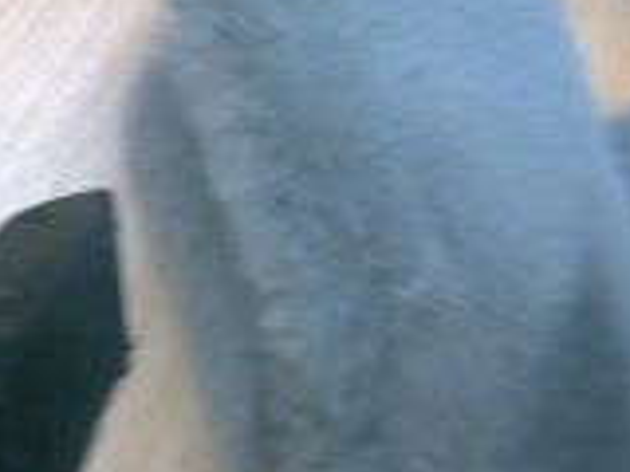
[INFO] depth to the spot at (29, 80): 20.0 centimeters.
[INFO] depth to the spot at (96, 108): 19.9 centimeters.
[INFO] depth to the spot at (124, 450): 16.8 centimeters.
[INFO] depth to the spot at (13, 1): 20.8 centimeters.
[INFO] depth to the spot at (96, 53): 20.5 centimeters.
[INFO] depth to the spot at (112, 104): 20.0 centimeters.
